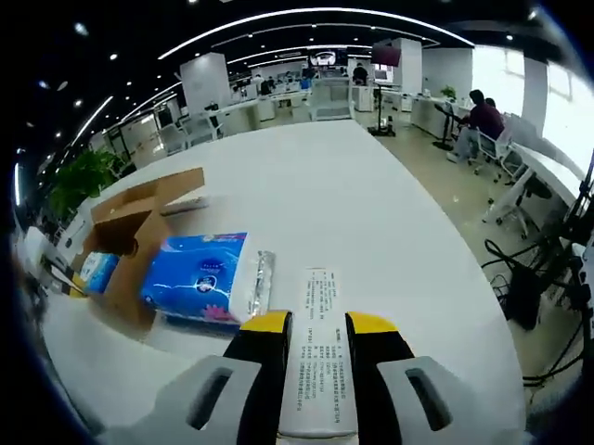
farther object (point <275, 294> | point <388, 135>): point <388, 135>
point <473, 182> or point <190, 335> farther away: point <473, 182>
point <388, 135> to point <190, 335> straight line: 3516 millimeters
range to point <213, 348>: 171 millimeters
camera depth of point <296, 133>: 708 millimeters
